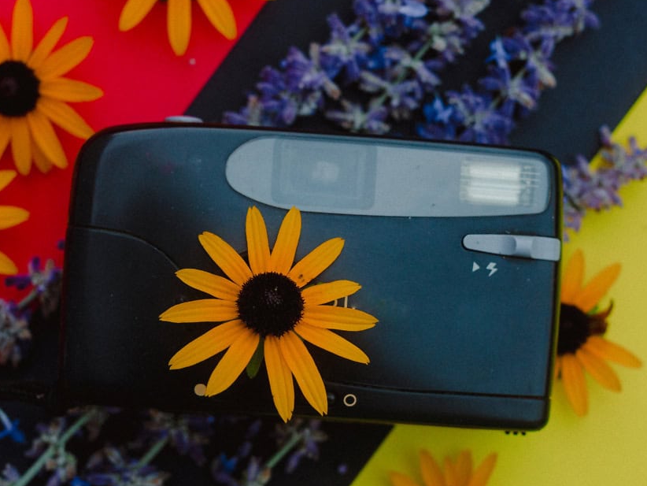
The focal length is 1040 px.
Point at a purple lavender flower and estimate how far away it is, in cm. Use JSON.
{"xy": [603, 177], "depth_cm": 30.7}
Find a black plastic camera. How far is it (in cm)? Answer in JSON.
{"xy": [400, 251], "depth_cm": 25.8}
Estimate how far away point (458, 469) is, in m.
0.299
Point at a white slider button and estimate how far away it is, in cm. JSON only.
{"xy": [515, 246], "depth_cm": 25.9}
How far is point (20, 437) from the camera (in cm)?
29.6
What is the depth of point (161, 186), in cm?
25.6
